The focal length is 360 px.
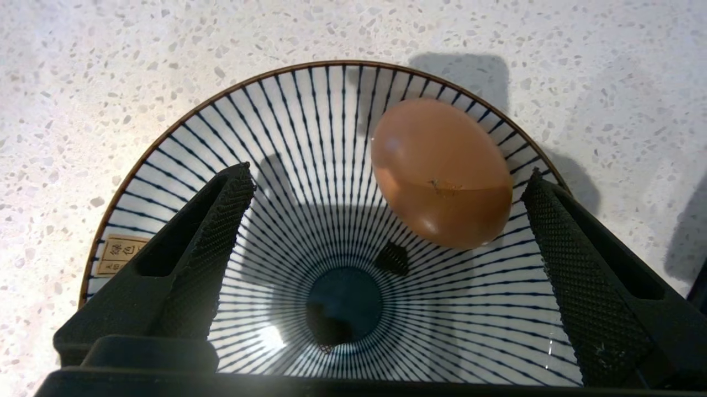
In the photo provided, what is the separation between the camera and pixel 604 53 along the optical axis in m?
0.166

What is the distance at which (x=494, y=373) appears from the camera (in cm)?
14.4

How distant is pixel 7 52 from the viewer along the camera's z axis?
0.147 metres

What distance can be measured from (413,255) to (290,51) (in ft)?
0.335

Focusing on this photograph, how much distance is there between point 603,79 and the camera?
0.542 feet

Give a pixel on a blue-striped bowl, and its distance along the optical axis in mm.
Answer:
[309, 111], 142 mm

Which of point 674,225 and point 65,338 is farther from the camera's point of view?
point 674,225

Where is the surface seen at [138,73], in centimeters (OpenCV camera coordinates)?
(-9.1, -5.4, 14.8)

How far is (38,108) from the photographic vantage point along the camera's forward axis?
0.145m

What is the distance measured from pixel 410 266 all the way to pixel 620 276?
7.7cm

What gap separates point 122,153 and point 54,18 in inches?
2.57

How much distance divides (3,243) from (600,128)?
261 millimetres

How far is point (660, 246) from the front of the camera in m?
0.157

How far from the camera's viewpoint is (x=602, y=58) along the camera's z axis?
0.545ft

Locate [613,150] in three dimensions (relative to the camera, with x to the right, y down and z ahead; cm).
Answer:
(11.8, -2.3, 16.1)

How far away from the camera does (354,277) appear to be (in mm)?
147

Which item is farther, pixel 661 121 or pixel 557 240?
pixel 661 121

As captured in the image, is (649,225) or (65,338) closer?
(65,338)

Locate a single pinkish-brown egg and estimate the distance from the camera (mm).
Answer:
[442,171], 115 mm
